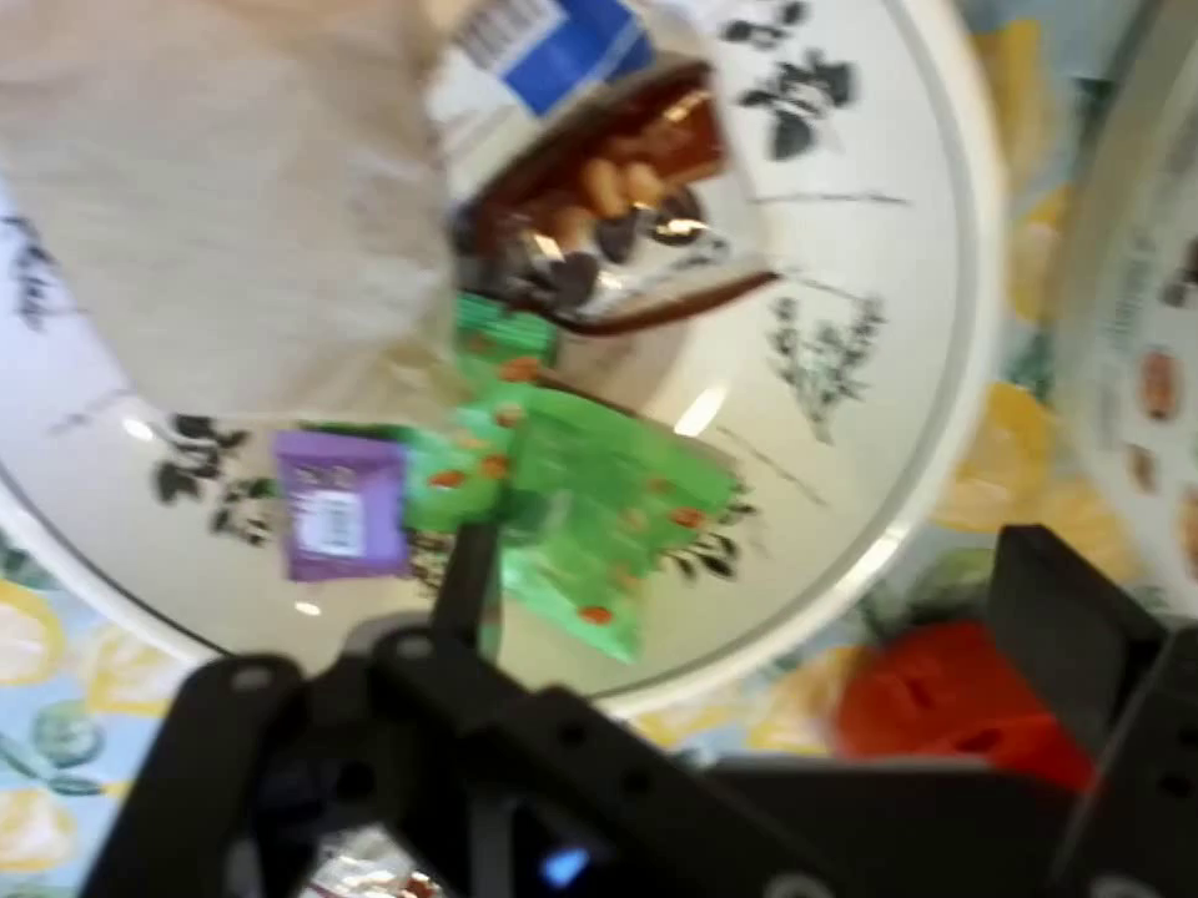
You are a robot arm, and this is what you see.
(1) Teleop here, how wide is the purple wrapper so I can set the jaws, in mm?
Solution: Roughly 42 mm.
